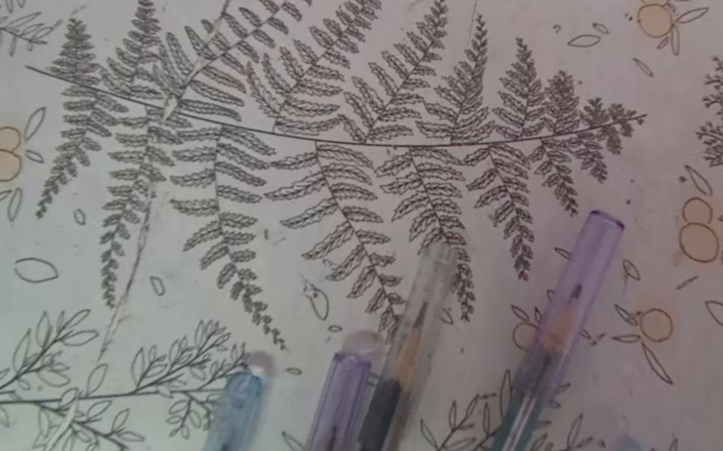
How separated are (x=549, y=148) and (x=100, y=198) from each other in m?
0.117

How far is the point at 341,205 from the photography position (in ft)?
0.529

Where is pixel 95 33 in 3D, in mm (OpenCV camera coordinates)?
(-70, -49, 171)

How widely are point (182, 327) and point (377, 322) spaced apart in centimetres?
4.8

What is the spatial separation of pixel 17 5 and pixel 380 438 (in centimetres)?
14.3

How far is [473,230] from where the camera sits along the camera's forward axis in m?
0.158

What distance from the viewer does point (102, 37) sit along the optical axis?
0.561 ft

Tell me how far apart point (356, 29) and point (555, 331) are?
0.092 meters

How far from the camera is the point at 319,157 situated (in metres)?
0.163

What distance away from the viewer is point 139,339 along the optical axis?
0.531 ft

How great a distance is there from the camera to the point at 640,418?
14.9 cm

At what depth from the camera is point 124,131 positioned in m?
0.168

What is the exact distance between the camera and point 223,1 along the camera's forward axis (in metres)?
0.170

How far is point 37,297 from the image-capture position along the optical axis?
0.541ft

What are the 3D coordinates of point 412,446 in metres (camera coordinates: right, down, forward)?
(0.014, 0.050, 0.154)

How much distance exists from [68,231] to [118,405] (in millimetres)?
42

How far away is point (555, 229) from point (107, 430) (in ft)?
0.390

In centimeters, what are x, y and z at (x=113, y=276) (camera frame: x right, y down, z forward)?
(-6.0, 1.1, 16.4)
